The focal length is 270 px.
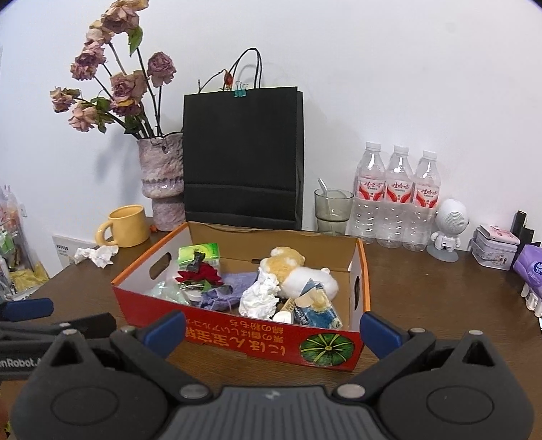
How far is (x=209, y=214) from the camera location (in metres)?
0.592

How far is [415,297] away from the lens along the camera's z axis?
0.400m

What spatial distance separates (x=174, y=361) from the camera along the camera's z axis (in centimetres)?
28.2

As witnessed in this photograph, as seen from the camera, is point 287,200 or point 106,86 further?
point 106,86

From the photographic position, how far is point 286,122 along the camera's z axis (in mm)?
478

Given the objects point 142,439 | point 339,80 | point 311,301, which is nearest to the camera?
point 142,439

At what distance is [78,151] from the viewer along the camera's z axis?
31.67 inches

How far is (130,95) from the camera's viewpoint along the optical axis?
0.451m

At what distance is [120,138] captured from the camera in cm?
73.5

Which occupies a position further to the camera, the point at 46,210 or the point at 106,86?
the point at 46,210

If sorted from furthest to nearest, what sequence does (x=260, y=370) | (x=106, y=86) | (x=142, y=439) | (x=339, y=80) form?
1. (x=106, y=86)
2. (x=339, y=80)
3. (x=260, y=370)
4. (x=142, y=439)

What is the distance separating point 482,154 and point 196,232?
26.45 inches

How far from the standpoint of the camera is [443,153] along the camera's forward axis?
50.7cm

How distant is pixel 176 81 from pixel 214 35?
6.32 inches

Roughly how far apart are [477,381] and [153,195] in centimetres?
66.3

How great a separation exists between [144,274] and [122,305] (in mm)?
71

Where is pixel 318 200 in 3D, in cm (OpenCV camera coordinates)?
(10.2, -4.3, 56.6)

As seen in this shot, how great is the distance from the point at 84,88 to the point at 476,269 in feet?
4.211

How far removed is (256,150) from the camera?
51.7 cm

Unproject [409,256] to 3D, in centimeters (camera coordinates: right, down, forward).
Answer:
(30.8, 7.4, 53.6)

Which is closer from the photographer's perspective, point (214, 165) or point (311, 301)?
point (311, 301)

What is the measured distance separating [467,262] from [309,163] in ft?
1.470

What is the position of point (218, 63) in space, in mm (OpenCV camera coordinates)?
(-130, -392, 577)
